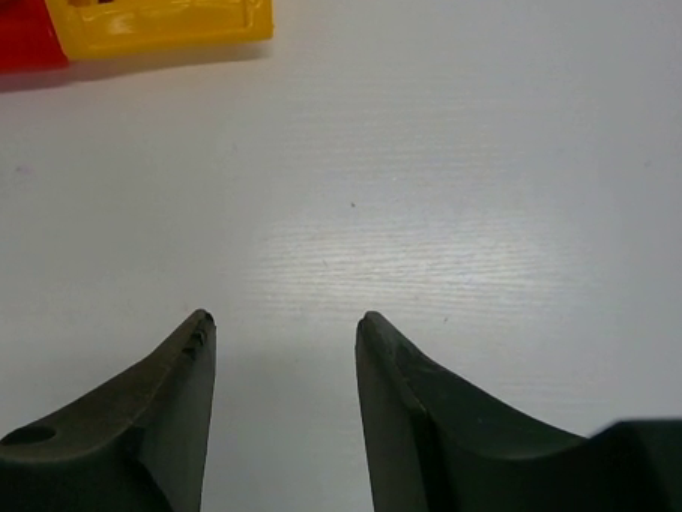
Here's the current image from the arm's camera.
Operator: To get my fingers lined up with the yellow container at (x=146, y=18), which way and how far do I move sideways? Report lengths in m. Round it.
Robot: Something like 0.08 meters left.
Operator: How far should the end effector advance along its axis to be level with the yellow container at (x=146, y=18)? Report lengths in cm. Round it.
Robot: It's 22 centimeters.
